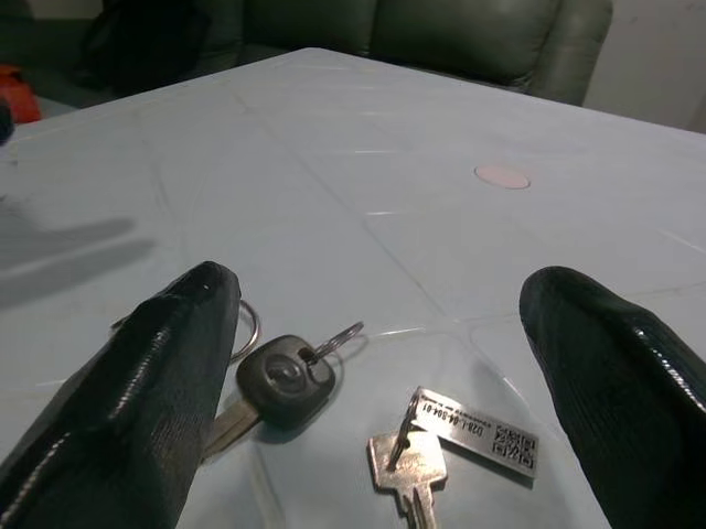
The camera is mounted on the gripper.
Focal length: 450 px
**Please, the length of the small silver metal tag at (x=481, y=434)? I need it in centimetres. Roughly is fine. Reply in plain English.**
That's around 4 centimetres.

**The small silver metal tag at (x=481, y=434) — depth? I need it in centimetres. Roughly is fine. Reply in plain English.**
The small silver metal tag at (x=481, y=434) sits about 16 centimetres away.

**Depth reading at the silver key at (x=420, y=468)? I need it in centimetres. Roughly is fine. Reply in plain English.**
Somewhere near 15 centimetres.

